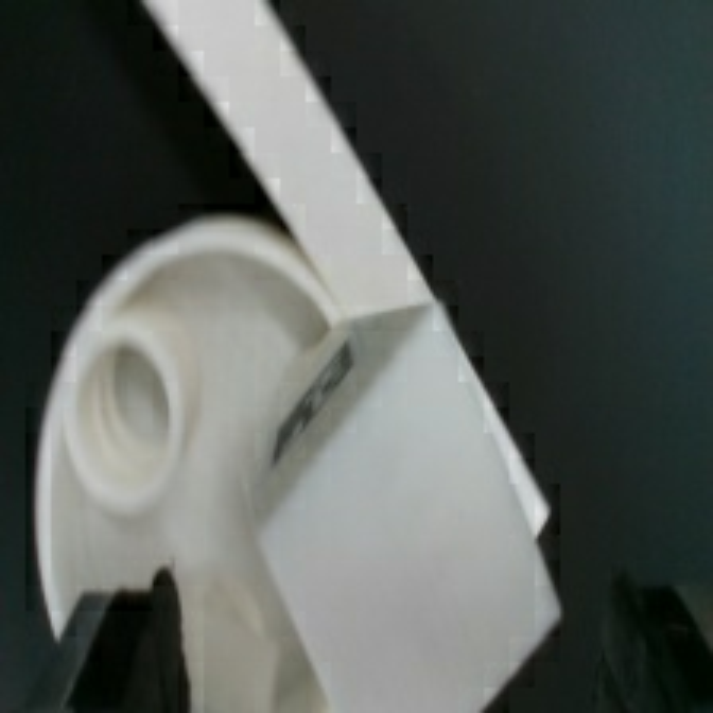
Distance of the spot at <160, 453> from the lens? Estimated at 15.9 centimeters.
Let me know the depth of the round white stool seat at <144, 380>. The depth is 16.4 centimeters.
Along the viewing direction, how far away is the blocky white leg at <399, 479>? I'd estimate 8.3 centimeters.
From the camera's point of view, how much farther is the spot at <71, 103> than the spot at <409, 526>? Roughly 7.2 centimeters farther from the camera.
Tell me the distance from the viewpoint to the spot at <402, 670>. 8.6 centimeters.
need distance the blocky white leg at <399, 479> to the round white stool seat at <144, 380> Somewhere around 11.2 centimeters.
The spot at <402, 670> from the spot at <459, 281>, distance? ~10.3 centimeters
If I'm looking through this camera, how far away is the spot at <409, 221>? 17.1 centimeters or so.
